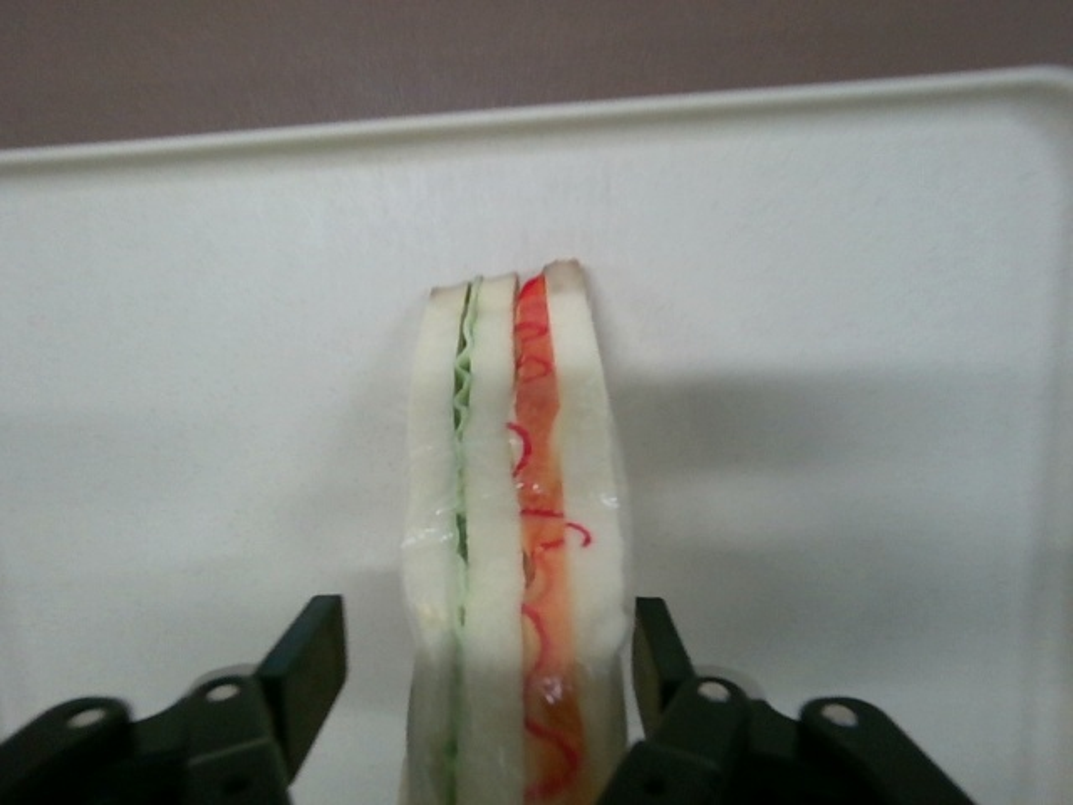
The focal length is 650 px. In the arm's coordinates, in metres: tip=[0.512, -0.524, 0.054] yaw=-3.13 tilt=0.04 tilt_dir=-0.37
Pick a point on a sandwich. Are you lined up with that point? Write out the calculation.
Sandwich: pixel (512, 537)
Spot straight below the gripper: (492, 619)
Error right in the image ≈ 0.006 m
Error up in the image ≈ 0.027 m
Image right, in the arm's axes = (cos(yaw), sin(yaw)) = (cos(-3.13), sin(-3.13)) = (-1.000, -0.012)
Image up, in the arm's axes = (-sin(yaw), cos(yaw)) = (0.012, -1.000)
Move = error right * image right + error up * image up = 0.006 * (-1.000, -0.012) + 0.027 * (0.012, -1.000) = (-0.006, -0.027) m
Goal = tip + move = (0.512, -0.524) + (-0.006, -0.027) = (0.506, -0.551) m
Length of the move = sqrt((-0.006)^2 + (-0.027)^2) = 0.028 m
Lined up (within 0.02 m)? 0.028 >= 0.02, so no
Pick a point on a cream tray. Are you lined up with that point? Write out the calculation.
Cream tray: pixel (839, 336)
Spot straight below the gripper: (492, 619)
Error right in the image ≈ 0.102 m
Error up in the image ≈ 0.069 m
Image right, in the arm's axes = (cos(yaw), sin(yaw)) = (cos(-3.13), sin(-3.13)) = (-1.000, -0.012)
Image up, in the arm's axes = (-sin(yaw), cos(yaw)) = (0.012, -1.000)
Move = error right * image right + error up * image up = 0.102 * (-1.000, -0.012) + 0.069 * (0.012, -1.000) = (-0.101, -0.070) m
Goal = tip + move = (0.512, -0.524) + (-0.101, -0.070) = (0.411, -0.594) m
Length of the move = sqrt((-0.101)^2 + (-0.070)^2) = 0.123 m
Lined up (within 0.02 m)? 0.123 >= 0.02, so no
